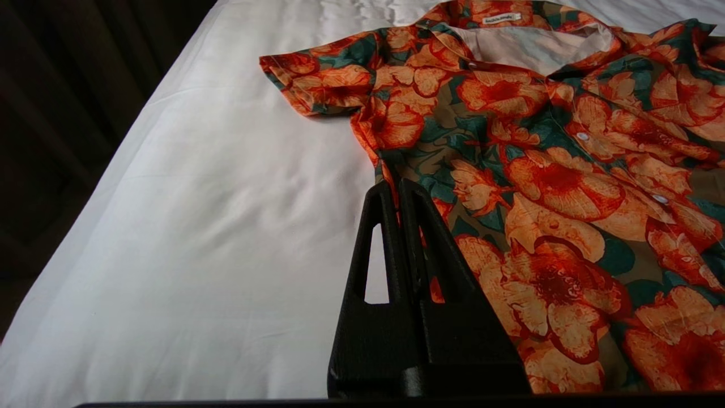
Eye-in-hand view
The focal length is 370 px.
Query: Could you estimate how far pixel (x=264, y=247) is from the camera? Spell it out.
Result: three hundred nine millimetres
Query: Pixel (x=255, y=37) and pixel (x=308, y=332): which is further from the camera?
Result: pixel (x=255, y=37)
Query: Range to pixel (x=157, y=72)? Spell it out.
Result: one thousand five hundred forty-six millimetres
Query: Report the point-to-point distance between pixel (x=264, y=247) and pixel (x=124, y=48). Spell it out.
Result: one thousand four hundred thirty-eight millimetres
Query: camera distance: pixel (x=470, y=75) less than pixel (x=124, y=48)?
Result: yes
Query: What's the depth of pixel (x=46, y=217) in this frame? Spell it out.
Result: one thousand one hundred five millimetres
